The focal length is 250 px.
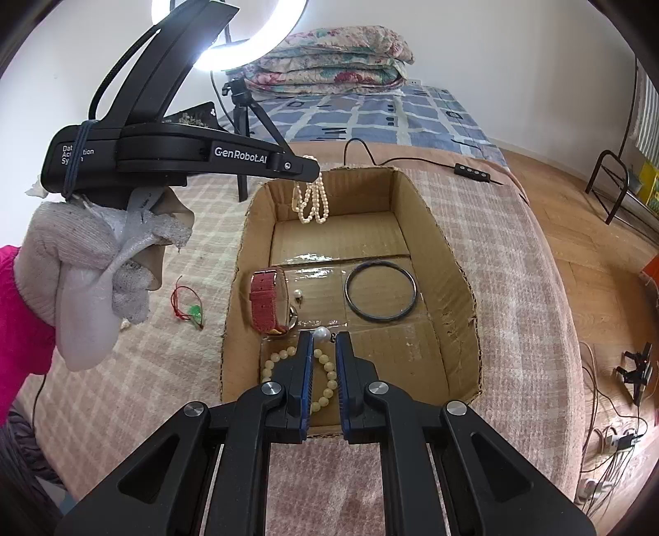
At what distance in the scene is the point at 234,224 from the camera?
33.1 cm

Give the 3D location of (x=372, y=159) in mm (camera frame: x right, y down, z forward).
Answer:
(85, -200, 406)

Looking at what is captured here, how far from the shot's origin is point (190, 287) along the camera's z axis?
26.8 cm

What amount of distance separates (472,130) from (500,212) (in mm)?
467

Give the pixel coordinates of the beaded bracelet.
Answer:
(328, 369)

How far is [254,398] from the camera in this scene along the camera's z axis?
7.0 cm

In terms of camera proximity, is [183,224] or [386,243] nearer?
[183,224]

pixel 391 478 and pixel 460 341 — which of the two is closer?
pixel 391 478

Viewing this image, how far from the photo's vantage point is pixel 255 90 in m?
0.871

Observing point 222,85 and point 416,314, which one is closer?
point 416,314

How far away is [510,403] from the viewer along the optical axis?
0.506ft

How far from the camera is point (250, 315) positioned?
20.2 centimetres

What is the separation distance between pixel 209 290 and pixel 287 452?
0.614 feet

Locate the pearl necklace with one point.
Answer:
(313, 202)

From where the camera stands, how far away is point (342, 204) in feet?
0.993

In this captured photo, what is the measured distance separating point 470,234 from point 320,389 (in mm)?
252

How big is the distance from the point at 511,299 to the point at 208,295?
1.077 ft

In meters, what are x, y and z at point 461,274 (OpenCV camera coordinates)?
(0.104, 0.000, 0.172)

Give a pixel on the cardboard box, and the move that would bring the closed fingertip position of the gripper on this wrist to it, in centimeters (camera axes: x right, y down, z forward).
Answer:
(437, 248), offset (9.8, -5.9, 7.6)

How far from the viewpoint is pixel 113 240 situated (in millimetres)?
96
